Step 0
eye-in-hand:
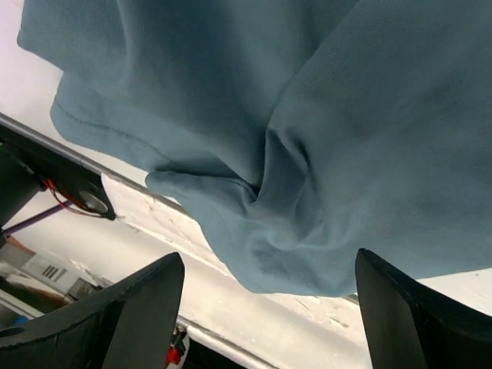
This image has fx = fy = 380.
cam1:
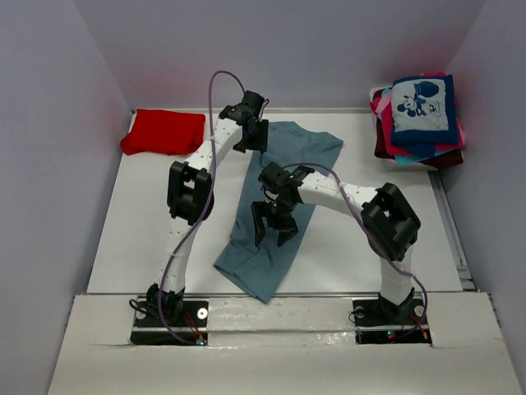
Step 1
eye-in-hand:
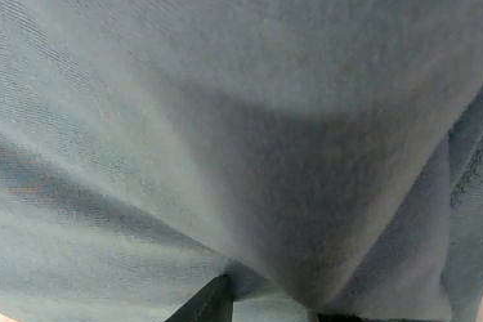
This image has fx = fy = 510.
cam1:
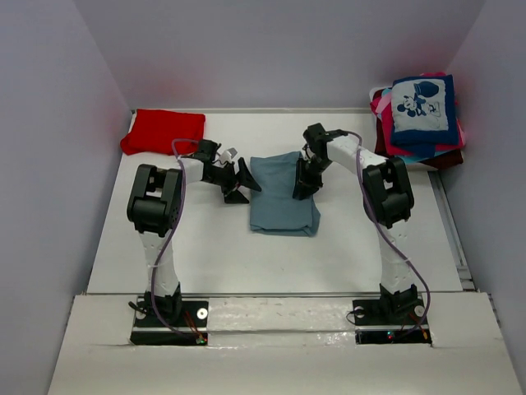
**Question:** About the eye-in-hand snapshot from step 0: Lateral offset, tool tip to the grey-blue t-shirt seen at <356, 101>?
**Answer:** 1.2 inches to the right

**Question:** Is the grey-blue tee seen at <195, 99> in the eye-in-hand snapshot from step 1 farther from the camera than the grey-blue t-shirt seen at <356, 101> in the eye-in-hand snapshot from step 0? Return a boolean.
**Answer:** false

